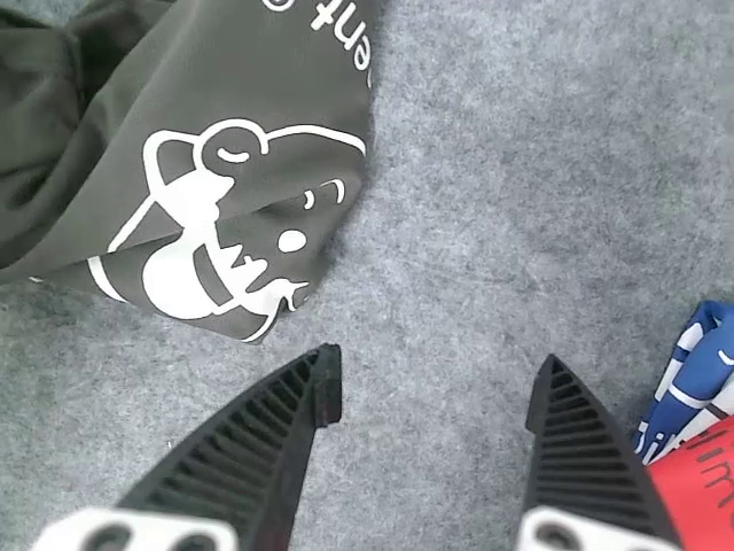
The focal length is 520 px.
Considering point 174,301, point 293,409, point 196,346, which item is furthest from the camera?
point 196,346

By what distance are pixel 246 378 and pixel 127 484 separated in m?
0.08

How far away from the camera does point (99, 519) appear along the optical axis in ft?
0.24

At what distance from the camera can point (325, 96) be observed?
0.22 m

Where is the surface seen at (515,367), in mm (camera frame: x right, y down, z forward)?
(68, 45, 256)

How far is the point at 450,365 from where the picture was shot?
255mm

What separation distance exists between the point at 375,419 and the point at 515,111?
161mm

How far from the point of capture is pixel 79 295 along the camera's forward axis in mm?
245

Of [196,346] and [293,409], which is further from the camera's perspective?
[196,346]

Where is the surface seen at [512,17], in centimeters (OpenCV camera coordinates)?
(5.9, -11.4, 22.9)

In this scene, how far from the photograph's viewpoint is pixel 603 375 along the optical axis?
0.844ft

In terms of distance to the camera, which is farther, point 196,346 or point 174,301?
point 196,346

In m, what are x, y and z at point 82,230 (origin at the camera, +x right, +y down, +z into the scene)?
(-0.113, -0.018, 0.199)

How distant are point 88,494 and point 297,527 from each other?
0.11 metres

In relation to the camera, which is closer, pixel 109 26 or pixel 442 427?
pixel 109 26

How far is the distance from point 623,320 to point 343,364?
0.14 metres

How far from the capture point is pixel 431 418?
25.9cm

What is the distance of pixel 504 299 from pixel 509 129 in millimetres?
79

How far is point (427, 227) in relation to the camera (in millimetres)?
243

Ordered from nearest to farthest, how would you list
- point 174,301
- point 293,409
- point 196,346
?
1. point 293,409
2. point 174,301
3. point 196,346

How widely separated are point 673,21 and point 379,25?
0.433ft

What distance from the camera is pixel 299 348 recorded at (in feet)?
0.82

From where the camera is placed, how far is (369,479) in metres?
0.26
